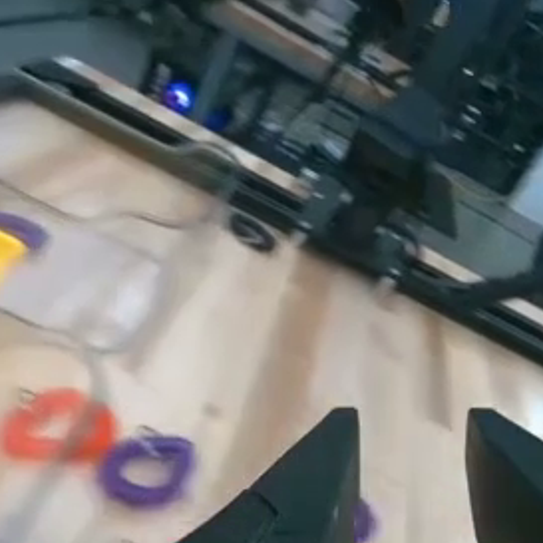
**Listing the red-orange keychain located at (60,402) and the purple keychain located at (170,450) by position from left to right, someone accidentally reversed the order. Which ended up first, the purple keychain located at (170,450) or the red-orange keychain located at (60,402)?**
the purple keychain

**To drag the purple keychain located at (170,450) away from the red-orange keychain located at (60,402), should I pull it leftward in the picture?**
no

